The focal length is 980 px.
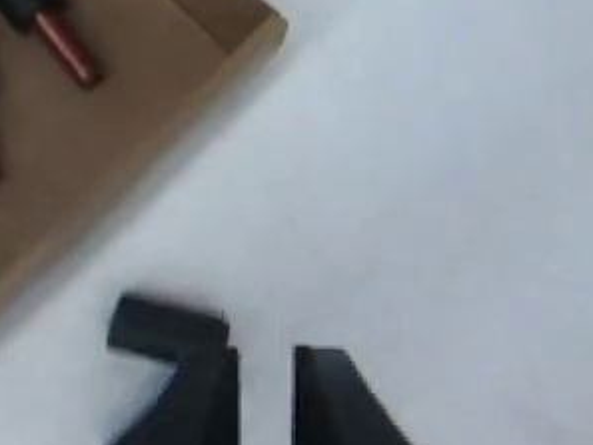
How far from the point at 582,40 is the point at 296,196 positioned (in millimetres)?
112

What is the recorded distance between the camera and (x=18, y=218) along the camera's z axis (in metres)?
0.28

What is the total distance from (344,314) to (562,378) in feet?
0.24

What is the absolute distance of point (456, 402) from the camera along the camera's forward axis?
31.6 centimetres

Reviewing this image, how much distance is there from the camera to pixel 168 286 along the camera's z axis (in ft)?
0.95

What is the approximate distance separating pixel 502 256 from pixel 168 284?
0.11 m

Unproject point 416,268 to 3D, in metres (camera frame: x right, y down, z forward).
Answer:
(0.038, 0.014, 0.317)

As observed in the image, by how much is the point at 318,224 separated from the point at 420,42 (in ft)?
0.22

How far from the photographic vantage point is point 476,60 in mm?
322

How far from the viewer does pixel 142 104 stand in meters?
0.29

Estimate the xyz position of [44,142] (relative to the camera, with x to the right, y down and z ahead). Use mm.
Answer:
(-74, -24, 287)

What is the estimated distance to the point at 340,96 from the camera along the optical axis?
31.1 cm

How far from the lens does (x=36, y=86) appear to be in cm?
28.7

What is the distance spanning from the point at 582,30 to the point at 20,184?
0.19 m

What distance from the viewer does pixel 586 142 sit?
329 mm

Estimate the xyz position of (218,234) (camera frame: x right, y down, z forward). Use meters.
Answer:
(-0.024, 0.004, 0.302)

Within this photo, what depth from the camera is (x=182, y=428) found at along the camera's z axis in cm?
9.6

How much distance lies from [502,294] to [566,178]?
44 mm
